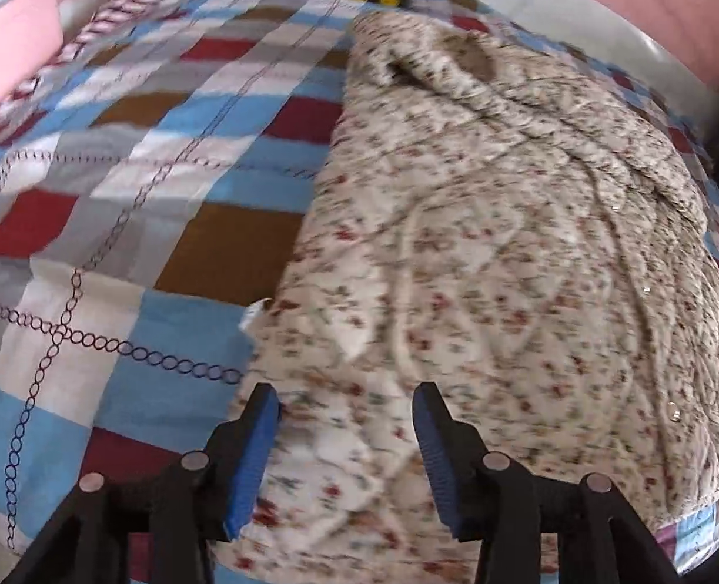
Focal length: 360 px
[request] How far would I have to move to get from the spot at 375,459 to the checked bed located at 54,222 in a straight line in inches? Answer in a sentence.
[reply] The spot at 375,459 and the checked bed located at 54,222 are 9.2 inches apart.
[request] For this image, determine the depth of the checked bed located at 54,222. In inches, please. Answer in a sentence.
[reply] From the lens, the checked bed located at 54,222 is about 6.7 inches away.
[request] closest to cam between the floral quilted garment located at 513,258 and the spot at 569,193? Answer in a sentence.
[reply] Between the floral quilted garment located at 513,258 and the spot at 569,193, the one that comes first in depth is the floral quilted garment located at 513,258.
